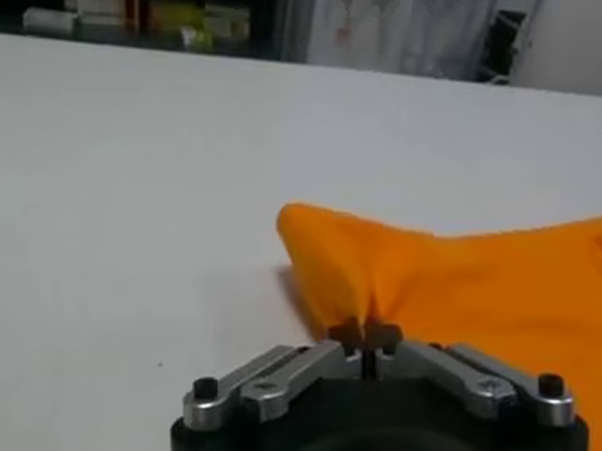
The estimated depth of the orange cloth at (539, 315) from the camera is 0.3 m.
From the camera's viewpoint, the closer of the spot at pixel (515, 43) and the spot at pixel (578, 50) is the spot at pixel (515, 43).
Comparing the spot at pixel (299, 226) with the spot at pixel (571, 54), the object at greater depth is the spot at pixel (571, 54).
A string stretched from the spot at pixel (578, 50) to the orange cloth at (539, 315) would measure 2.1 m.
The photo places the spot at pixel (51, 10) at a depth of 1.7 m.
The spot at pixel (205, 7) sits 1.6 m from the camera.
